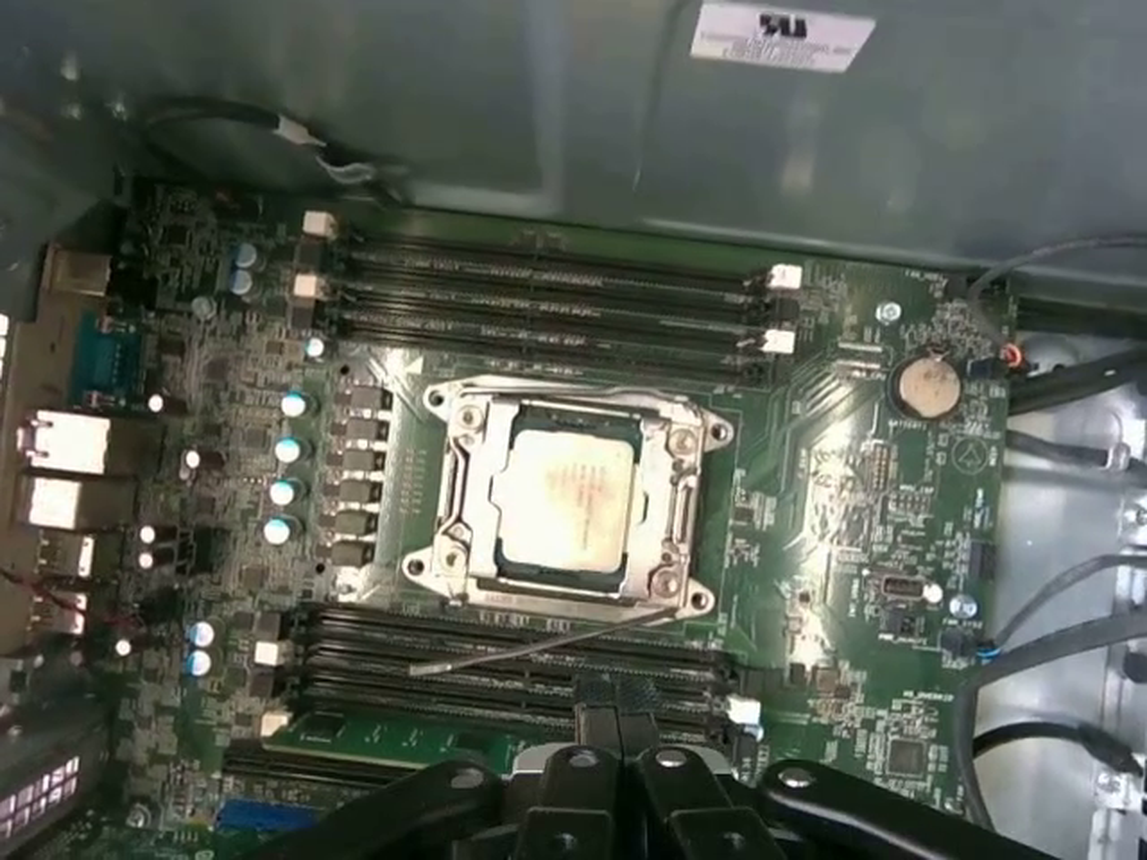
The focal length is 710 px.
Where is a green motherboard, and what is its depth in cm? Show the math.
Position in the image: (846, 384)
Edge pixels: (183, 528), (984, 605)
Span in the image = √((984 − 183)² + (605 − 528)²) = 805 px
Physical span ≈ 27.1 cm
Depth = focal length × physical span ÷ span in the image = 710 × 27.1 ÷ 805 = 23.9 cm
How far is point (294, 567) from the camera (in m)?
0.238
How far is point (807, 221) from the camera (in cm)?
21.9
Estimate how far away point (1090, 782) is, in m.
0.247
